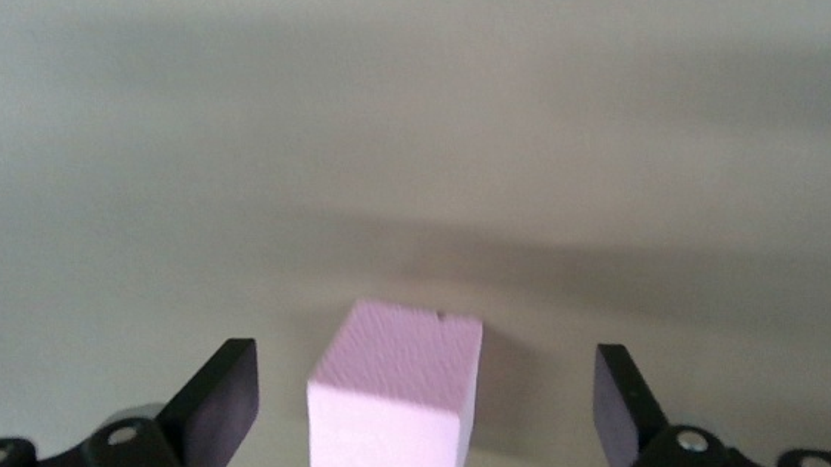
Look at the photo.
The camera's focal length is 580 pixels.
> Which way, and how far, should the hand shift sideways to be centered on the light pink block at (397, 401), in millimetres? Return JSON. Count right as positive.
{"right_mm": -15}
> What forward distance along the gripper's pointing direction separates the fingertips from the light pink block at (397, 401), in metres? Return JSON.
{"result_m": 0.048}
